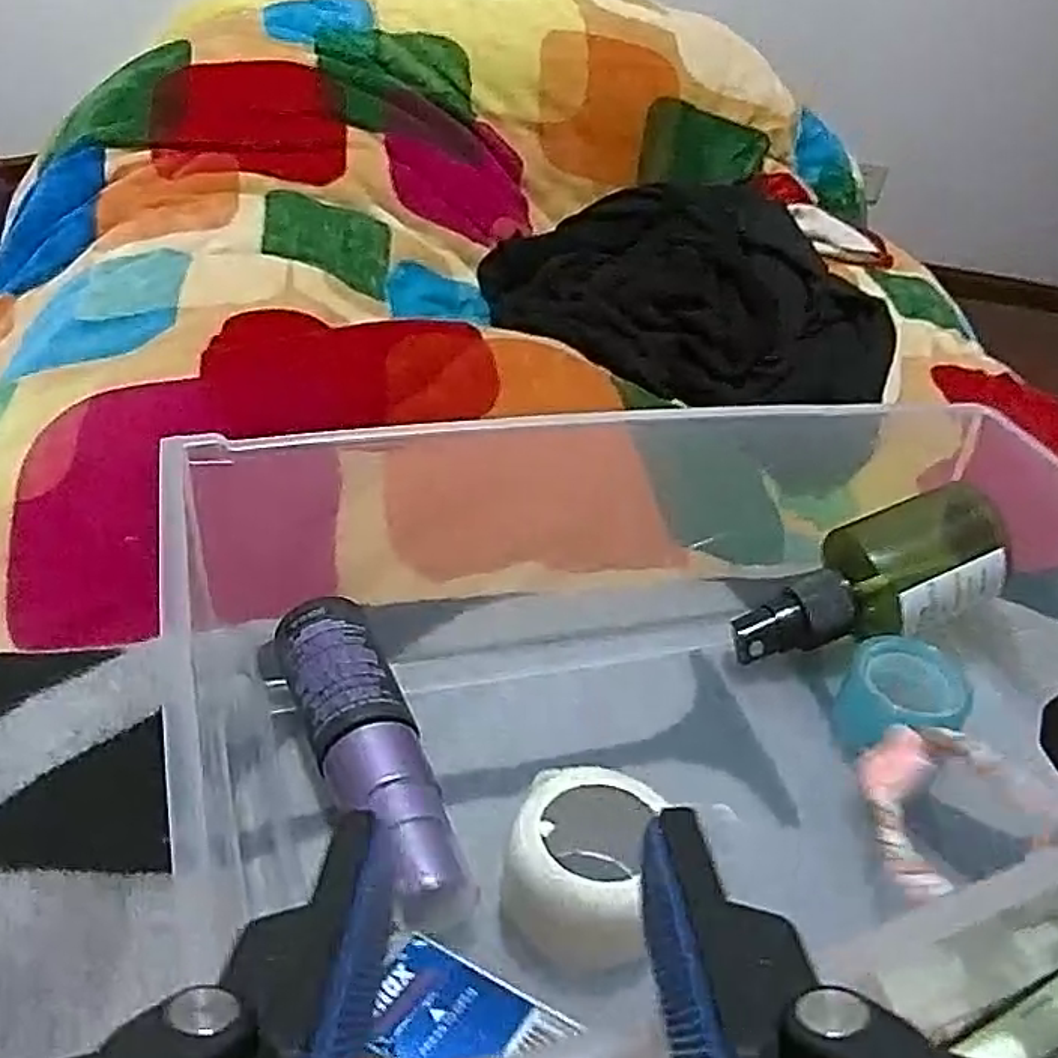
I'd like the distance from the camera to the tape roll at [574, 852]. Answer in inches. About 7.6 inches.
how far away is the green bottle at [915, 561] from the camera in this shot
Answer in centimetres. That's 25.7 centimetres.
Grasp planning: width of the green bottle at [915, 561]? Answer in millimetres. Approximately 35 millimetres.
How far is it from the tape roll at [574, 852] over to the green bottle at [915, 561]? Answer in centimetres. 14.0 centimetres or so.
